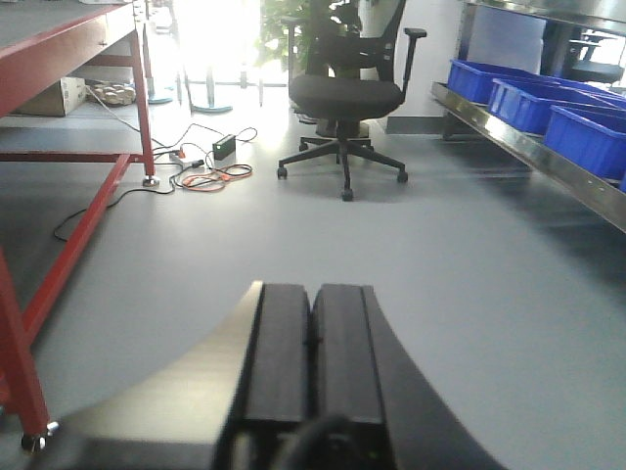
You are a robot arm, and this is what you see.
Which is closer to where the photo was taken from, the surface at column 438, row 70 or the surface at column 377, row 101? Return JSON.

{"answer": "surface at column 377, row 101"}

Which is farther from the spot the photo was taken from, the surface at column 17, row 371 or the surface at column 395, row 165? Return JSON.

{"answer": "surface at column 395, row 165"}

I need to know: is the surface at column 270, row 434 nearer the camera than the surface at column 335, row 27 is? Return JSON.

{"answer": true}

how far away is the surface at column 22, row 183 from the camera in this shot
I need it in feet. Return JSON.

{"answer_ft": 7.1}

